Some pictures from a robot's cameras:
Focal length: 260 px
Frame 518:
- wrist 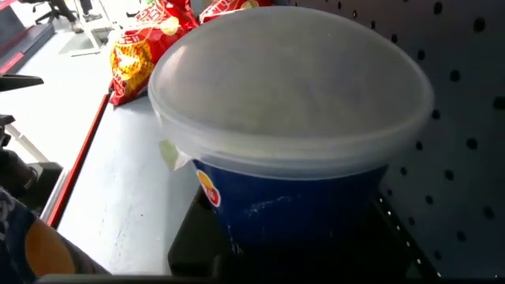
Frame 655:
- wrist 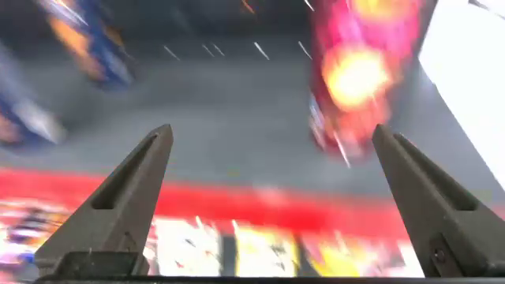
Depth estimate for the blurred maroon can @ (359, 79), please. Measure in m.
0.217
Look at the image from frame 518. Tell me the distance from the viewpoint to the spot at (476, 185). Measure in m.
0.131
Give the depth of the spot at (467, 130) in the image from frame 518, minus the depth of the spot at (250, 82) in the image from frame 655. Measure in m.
-0.248
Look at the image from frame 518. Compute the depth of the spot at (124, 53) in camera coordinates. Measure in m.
0.412
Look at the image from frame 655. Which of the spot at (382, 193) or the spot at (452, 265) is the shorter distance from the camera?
spot at (452, 265)
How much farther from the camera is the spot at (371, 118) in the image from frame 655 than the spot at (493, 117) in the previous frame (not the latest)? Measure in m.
0.124
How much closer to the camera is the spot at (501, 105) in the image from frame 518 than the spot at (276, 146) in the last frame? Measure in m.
0.176
